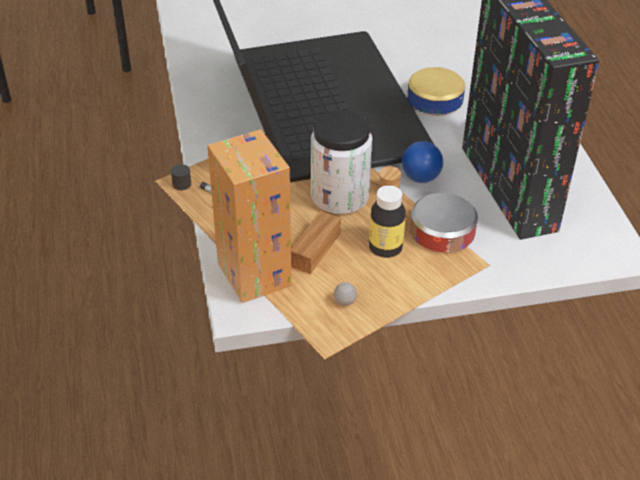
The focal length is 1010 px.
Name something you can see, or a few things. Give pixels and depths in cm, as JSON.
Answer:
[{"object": "cap", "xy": [181, 177], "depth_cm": 135.6}]

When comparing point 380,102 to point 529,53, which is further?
point 380,102

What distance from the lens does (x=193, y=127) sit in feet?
4.842

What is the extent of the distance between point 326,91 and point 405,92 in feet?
0.404

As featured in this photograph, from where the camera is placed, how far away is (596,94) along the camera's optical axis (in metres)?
3.113

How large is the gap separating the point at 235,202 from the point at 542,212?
0.413 m

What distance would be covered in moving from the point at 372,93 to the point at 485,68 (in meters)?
0.250

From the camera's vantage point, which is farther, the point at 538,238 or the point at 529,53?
the point at 538,238

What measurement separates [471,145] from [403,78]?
0.720 ft

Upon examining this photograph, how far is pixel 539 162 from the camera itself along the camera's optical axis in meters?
1.219

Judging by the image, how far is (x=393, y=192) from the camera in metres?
1.236

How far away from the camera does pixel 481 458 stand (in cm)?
214.5

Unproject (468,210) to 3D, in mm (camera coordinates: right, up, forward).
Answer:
(190, 38, 1294)

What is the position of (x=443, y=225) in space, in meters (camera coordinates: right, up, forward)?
(0.155, 0.018, 1.273)

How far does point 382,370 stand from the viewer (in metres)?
2.316

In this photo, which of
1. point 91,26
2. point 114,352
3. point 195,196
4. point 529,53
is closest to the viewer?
point 529,53

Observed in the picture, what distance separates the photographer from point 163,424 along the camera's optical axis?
2.203 meters

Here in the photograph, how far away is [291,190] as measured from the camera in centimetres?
137.3
